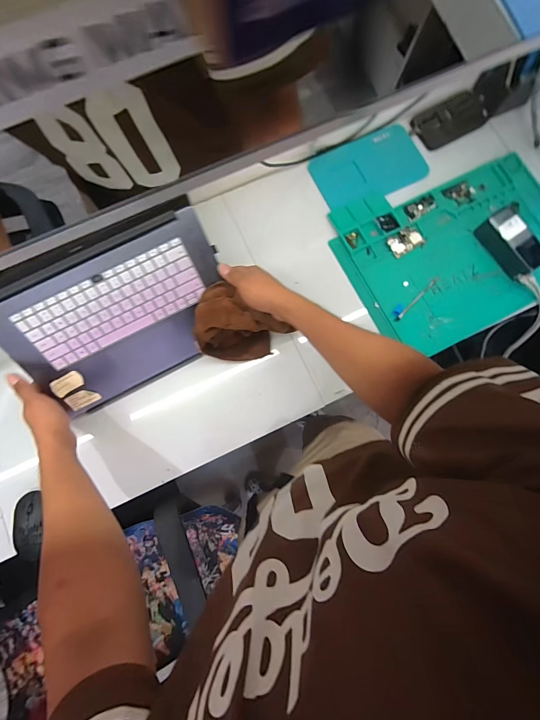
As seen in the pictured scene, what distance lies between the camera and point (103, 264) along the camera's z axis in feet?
1.599

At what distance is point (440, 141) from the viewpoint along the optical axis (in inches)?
26.33

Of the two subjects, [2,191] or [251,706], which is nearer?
[251,706]

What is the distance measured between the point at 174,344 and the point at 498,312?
2.090 feet

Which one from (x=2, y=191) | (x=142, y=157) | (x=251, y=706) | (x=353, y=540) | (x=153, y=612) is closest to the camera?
(x=251, y=706)

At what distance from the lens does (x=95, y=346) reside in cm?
53.9

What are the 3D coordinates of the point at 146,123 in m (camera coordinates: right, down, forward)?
(-0.158, -0.303, 0.418)

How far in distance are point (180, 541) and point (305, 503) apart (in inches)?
15.71

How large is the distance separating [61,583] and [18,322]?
0.360 metres

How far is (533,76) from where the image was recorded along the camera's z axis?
23.68 inches

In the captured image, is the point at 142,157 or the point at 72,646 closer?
the point at 72,646

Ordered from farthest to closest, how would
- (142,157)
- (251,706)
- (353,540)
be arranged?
1. (142,157)
2. (353,540)
3. (251,706)

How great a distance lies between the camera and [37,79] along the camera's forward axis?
0.114 metres

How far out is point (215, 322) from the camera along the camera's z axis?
1.666 ft

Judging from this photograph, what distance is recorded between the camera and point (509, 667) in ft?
0.452

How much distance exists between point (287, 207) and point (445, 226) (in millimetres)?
335

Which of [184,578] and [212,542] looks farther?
[212,542]

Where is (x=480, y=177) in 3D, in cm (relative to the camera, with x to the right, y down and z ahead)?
(42.4, -36.7, 65.7)

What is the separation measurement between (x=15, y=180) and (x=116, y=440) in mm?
1480

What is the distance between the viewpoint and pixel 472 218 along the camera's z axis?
0.648 meters

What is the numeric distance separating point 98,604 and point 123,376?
377mm

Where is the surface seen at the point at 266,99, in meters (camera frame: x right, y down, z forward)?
(-0.005, -0.315, 0.394)

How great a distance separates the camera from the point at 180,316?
0.668 metres
